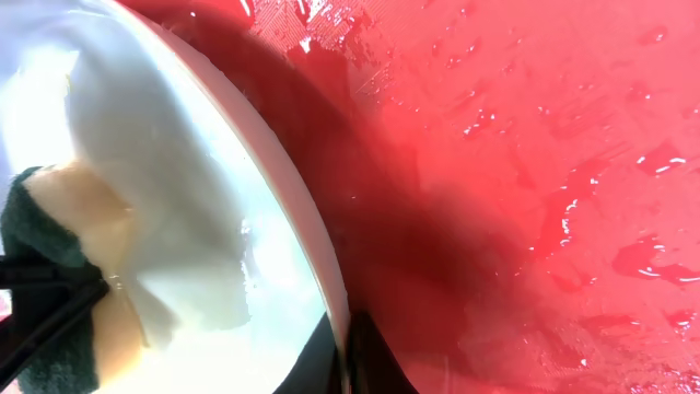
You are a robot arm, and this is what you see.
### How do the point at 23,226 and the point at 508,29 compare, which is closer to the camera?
The point at 508,29.

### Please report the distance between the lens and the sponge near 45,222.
About 115 mm.

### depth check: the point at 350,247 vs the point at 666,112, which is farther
The point at 350,247.

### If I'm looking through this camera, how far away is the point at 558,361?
About 75 mm.

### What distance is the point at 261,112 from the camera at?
About 90 mm.

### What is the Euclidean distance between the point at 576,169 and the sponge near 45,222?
About 149 mm.

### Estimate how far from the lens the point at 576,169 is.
About 63 mm.

